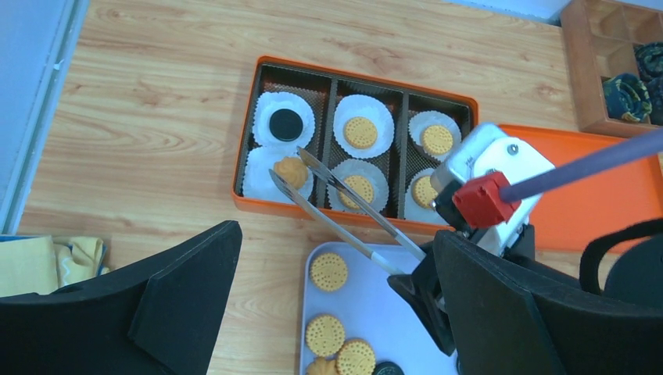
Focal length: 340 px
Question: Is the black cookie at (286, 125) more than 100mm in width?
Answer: No

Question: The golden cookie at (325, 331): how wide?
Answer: 46mm

